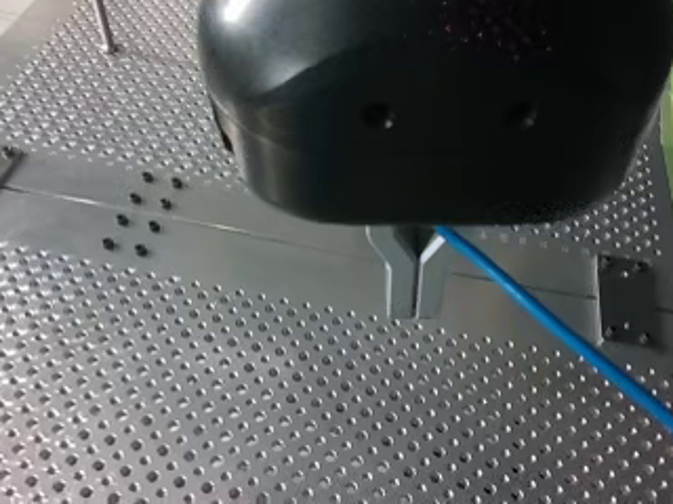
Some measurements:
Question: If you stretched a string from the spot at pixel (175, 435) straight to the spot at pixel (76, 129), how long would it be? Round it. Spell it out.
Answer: thirty-seven centimetres

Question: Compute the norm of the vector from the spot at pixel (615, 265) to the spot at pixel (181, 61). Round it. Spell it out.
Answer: fifty-four centimetres

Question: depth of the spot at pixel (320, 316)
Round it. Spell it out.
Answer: fifty-five centimetres

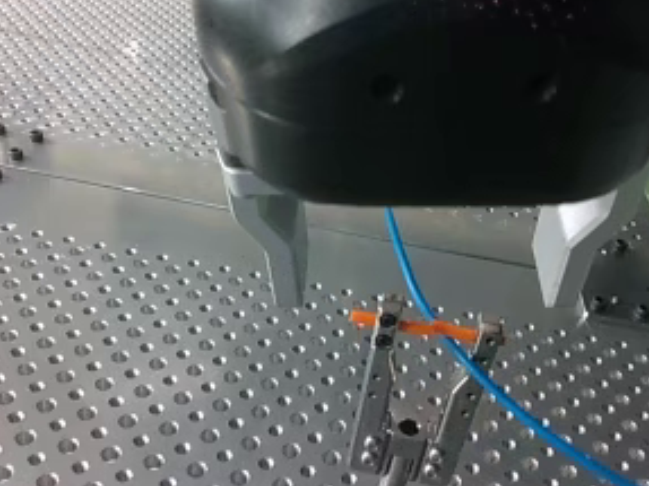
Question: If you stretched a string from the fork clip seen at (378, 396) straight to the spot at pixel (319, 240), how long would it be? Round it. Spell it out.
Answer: thirty centimetres

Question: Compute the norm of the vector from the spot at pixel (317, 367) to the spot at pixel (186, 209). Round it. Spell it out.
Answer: seventeen centimetres

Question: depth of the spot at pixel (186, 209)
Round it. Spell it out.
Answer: fifty centimetres

